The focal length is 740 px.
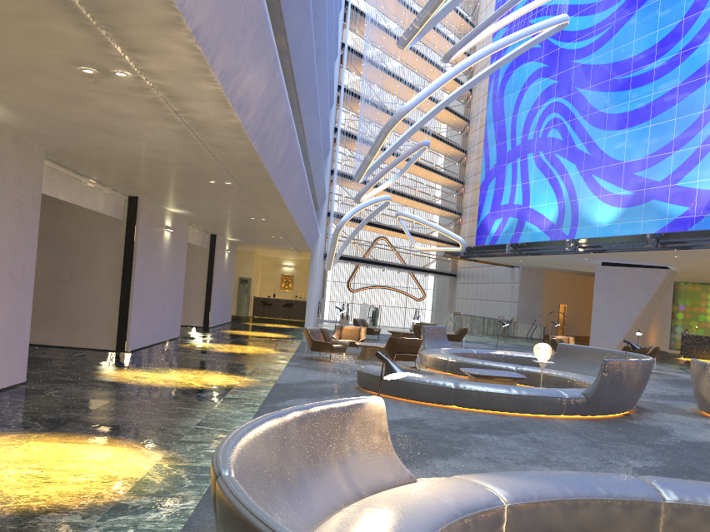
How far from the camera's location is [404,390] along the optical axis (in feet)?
39.4

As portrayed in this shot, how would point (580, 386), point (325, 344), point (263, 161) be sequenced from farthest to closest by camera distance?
point (325, 344) → point (580, 386) → point (263, 161)

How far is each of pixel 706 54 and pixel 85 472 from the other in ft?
89.9

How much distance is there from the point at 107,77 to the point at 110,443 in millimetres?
3552

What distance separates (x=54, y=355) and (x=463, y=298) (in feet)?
153

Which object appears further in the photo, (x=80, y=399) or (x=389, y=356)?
(x=389, y=356)

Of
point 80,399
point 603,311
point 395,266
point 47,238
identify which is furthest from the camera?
point 395,266

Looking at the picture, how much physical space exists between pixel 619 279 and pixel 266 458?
32.7m

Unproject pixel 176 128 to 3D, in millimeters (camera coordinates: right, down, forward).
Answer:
(-2086, -1603, 8729)

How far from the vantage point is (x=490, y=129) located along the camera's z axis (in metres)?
42.2

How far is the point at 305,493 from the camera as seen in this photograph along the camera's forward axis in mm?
4195

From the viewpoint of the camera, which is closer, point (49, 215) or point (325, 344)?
point (49, 215)

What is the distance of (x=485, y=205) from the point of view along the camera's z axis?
41.9 m

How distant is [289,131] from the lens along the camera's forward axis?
1125 centimetres

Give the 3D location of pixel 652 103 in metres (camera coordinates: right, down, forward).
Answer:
(11.87, -6.48, 29.55)

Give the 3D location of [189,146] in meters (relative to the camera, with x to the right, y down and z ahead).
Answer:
(-2.17, -1.57, 9.79)

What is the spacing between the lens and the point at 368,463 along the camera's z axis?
4.94 meters

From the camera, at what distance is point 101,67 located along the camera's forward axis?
6427mm

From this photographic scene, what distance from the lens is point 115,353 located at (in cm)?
1588

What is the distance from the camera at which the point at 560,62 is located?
1420 inches

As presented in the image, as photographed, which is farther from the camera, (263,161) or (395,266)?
(395,266)

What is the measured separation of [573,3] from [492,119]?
8195 mm

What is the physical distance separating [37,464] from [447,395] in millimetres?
6725
